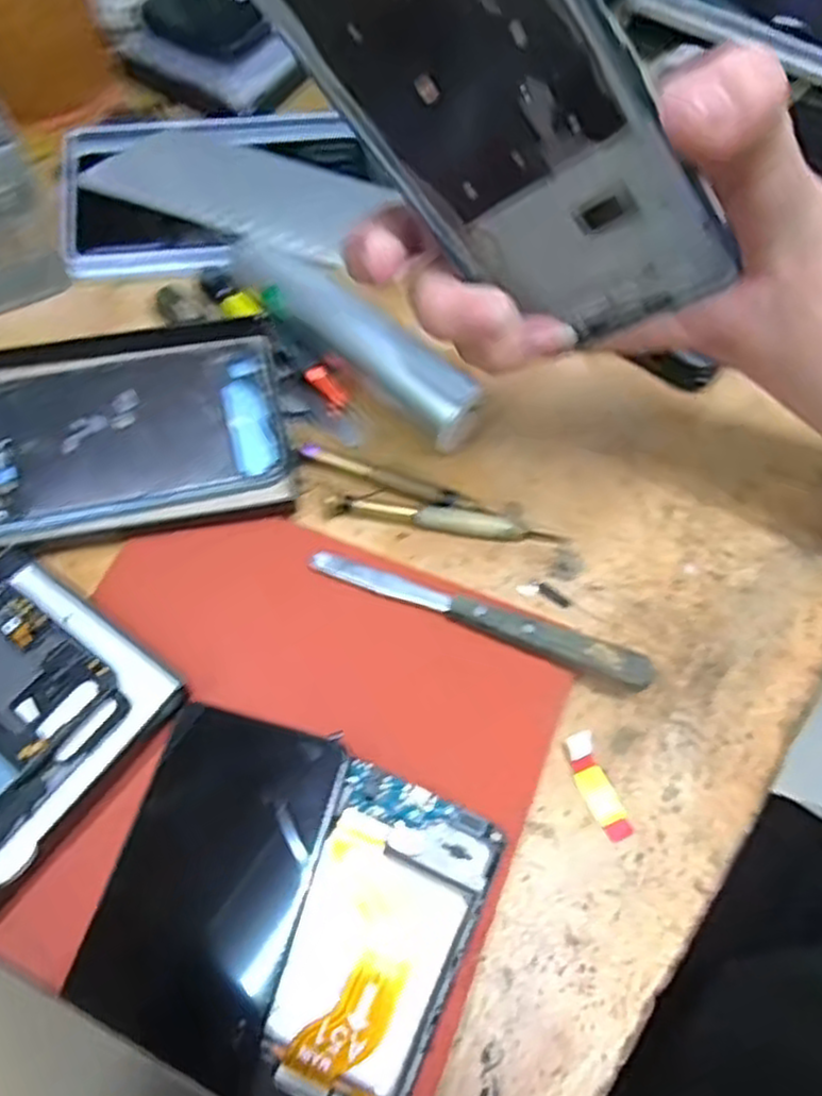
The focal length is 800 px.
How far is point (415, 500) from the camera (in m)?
0.356
